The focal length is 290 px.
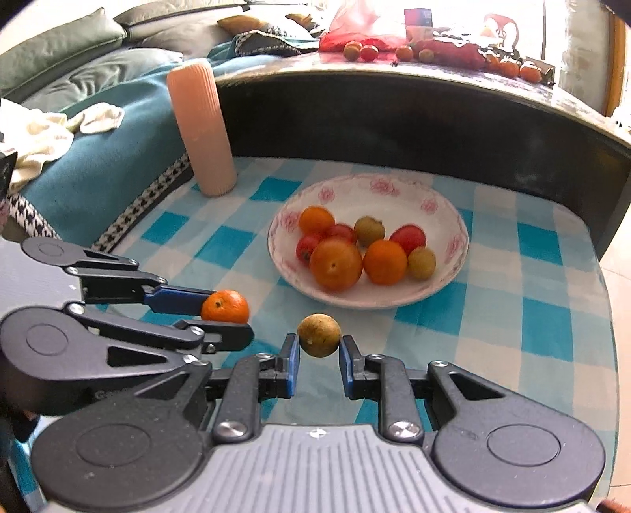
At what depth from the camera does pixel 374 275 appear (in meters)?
0.23

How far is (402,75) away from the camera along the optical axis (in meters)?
0.25

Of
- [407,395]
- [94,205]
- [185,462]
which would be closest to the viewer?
[185,462]

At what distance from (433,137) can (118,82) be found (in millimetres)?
855

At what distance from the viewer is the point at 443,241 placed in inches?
9.80

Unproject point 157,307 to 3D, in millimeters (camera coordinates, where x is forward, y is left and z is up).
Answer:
(158, 95, -20)

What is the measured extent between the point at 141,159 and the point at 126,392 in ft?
1.20

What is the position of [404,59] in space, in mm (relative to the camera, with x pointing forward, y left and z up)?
(372, -145, 353)

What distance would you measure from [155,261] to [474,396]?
32.8 cm

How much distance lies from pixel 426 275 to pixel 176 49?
3.947ft

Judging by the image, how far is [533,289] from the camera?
0.21 metres

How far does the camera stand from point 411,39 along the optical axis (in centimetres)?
47.9

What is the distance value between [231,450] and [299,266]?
20.3 centimetres

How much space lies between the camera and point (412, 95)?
26.9cm

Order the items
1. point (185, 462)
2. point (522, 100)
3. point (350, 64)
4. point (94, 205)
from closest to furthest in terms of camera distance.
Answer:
point (185, 462)
point (522, 100)
point (94, 205)
point (350, 64)

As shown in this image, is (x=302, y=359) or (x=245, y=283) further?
(x=245, y=283)

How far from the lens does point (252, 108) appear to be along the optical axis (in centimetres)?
36.6

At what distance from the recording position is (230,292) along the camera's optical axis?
173 mm

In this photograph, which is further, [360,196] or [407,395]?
[360,196]

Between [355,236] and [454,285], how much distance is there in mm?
97

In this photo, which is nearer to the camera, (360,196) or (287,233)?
(287,233)

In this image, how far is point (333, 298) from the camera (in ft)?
0.67

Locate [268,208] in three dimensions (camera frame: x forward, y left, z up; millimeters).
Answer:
(341, 57, 79)
